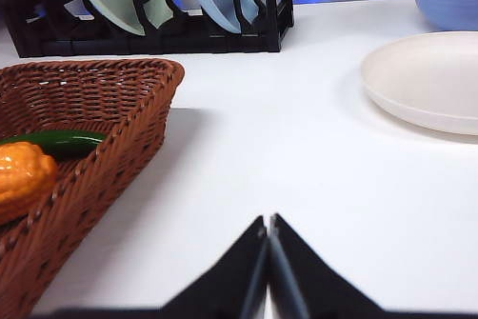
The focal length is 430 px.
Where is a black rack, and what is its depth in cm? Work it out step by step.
Pixel: (43, 28)
Opposite edges: (9, 30), (292, 10)
Apparent size = sqrt((292 - 9)^2 + (30 - 10)^2) = 284 px
Real size ≈ 41.8 cm
Depth = focal length * real size / apparent size = 430 * 41.8 / 284 = 63.3 cm
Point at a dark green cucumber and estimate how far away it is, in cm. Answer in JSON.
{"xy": [59, 144], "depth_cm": 34.3}
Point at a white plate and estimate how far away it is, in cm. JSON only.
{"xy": [474, 83], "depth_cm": 42.2}
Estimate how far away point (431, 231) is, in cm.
27.0
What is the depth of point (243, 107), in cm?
44.4
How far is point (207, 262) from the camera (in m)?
0.267
